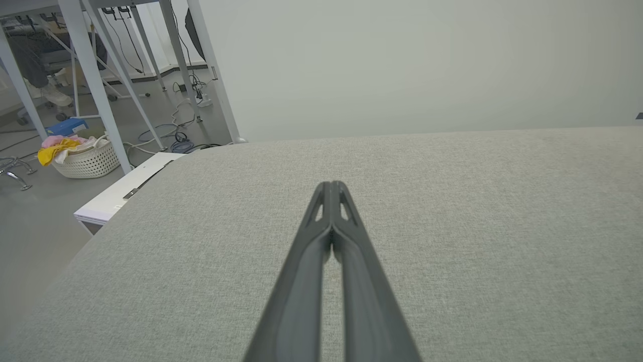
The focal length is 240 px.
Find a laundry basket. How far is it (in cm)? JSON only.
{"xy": [85, 155], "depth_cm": 104.2}
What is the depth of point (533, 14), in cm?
50.6
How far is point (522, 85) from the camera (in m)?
0.600
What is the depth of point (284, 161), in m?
0.402
